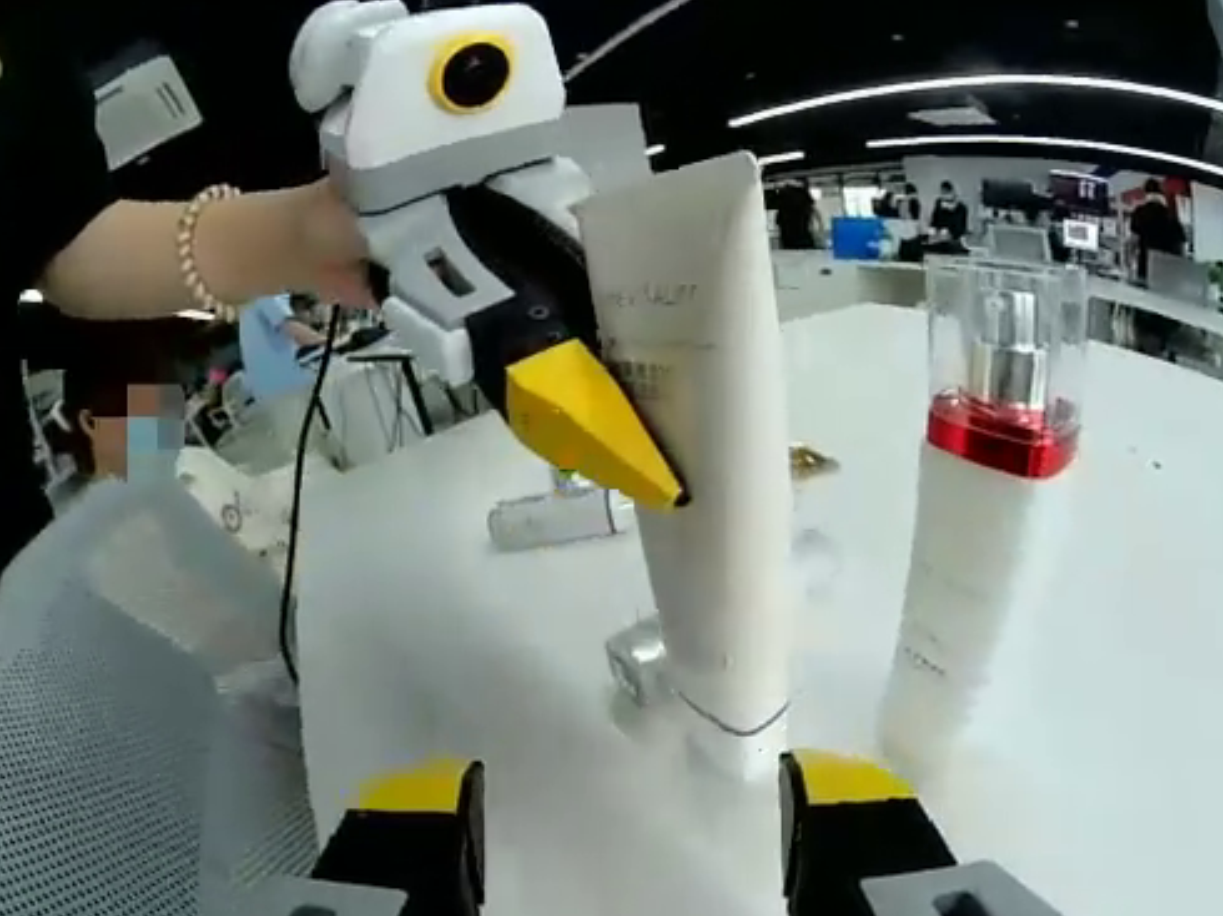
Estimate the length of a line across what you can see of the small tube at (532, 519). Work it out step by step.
Real size ~ 8.8 cm
Edge pixels: (487, 527), (615, 505)
Size in the image = sqrt((615 - 487)**2 + (527 - 505)**2) = 130 px
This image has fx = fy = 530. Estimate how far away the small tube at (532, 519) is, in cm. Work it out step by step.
Depth = focal length * real size / size in the image = 530 * 8.8 / 130 = 35.9 cm
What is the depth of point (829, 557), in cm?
25.5
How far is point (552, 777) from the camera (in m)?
0.192
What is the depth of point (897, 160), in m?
4.175
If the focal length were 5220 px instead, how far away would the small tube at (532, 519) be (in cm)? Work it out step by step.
Depth = focal length * real size / size in the image = 5220 * 8.8 / 130 = 353.4 cm
